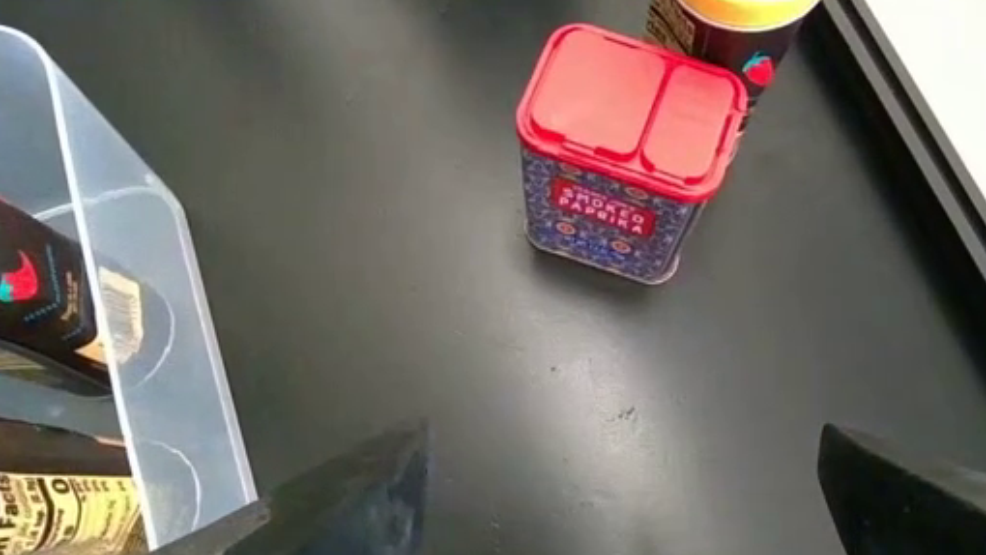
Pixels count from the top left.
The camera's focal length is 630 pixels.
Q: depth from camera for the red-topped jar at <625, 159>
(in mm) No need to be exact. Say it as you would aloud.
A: One hundred eighty-eight millimetres.
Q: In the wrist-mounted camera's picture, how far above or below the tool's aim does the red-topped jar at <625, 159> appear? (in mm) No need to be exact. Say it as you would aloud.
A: Up forty millimetres.
